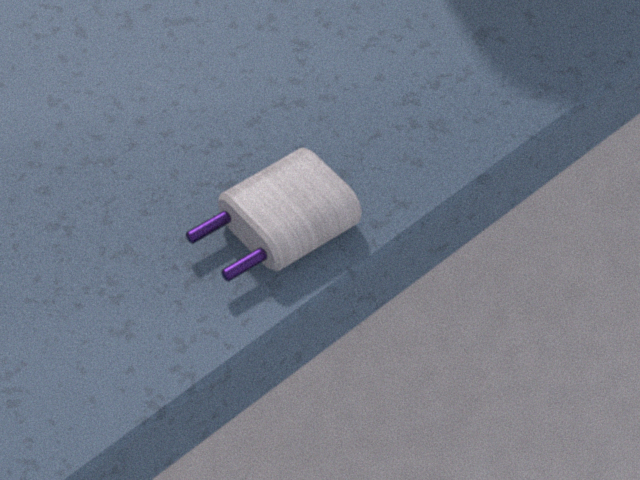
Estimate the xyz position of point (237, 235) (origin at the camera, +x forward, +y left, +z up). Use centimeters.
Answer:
(61.3, 2.6, 0.1)

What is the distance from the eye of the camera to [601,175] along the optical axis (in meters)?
1.53

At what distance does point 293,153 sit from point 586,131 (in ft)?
0.36

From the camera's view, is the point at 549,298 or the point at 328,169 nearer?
the point at 328,169

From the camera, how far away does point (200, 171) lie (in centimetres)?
63.3

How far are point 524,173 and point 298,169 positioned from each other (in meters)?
0.08

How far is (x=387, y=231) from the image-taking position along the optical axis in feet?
2.02

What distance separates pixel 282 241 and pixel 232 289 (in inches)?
0.88

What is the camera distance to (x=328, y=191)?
60.6 centimetres

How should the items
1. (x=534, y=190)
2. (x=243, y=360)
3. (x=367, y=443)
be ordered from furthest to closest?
(x=367, y=443), (x=534, y=190), (x=243, y=360)

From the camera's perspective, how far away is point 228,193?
60.7 cm

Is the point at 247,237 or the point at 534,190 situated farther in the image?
the point at 534,190

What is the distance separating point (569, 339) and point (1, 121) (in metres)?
0.84

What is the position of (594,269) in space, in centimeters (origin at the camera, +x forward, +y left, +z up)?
(147.5, -20.8, -2.2)

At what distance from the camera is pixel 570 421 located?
54.58 inches

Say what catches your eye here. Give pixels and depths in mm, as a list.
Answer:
- charger (283,212): 601 mm

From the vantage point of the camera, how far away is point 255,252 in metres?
0.60

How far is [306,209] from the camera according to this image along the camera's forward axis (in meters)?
0.60
